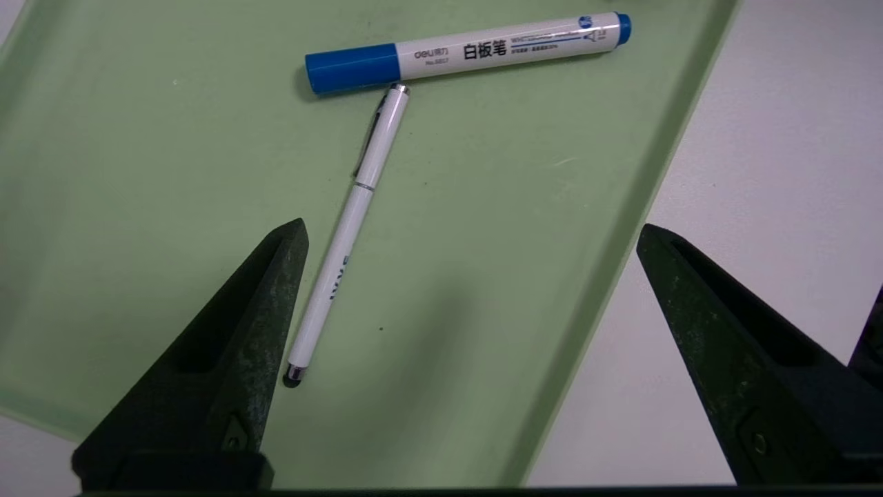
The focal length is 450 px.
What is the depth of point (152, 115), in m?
0.189
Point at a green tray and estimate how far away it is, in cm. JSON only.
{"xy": [176, 147], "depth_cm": 19.0}
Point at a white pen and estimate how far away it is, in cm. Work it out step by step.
Location: (390, 109)
Endpoints: (291, 386), (400, 83)
Size in pixels = √((400 − 291)² + (386 − 83)²) = 322 px
Real size ≈ 13.8 cm
Depth = focal length × real size / size in pixels = 450 × 13.8 / 322 = 19.3 cm
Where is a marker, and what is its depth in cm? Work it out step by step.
Location: (366, 66)
Endpoints: (307, 75), (630, 29)
Size in pixels = √((630 − 307)² + (75 − 29)²) = 326 px
Real size ≈ 14.2 cm
Depth = focal length × real size / size in pixels = 450 × 14.2 / 326 = 19.6 cm
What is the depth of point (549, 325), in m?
0.207
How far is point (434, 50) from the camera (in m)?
0.186
